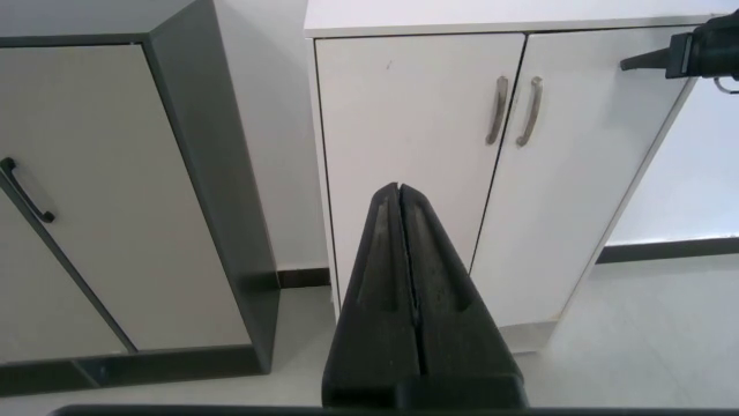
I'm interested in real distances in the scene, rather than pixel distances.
need distance the spot at pixel (x=46, y=290) to the spot at pixel (x=290, y=236)
A rough figure will do.

17 inches

Given the spot at pixel (x=46, y=290) and the spot at pixel (x=292, y=253), return the one closer to the camera.

The spot at pixel (x=46, y=290)

Check whether the spot at pixel (x=72, y=130) lies at a greater depth than the spot at pixel (x=77, y=329). Write 1 for yes and 0 for no.

0

